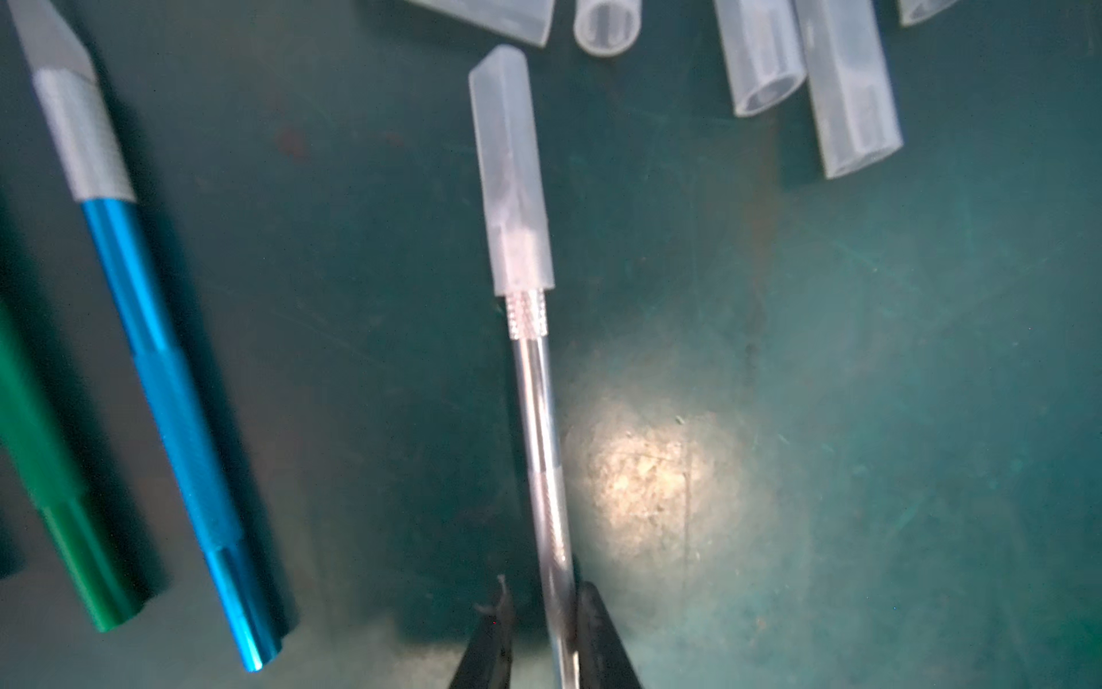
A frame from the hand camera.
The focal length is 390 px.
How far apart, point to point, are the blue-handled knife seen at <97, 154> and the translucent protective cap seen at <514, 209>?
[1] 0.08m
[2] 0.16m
1
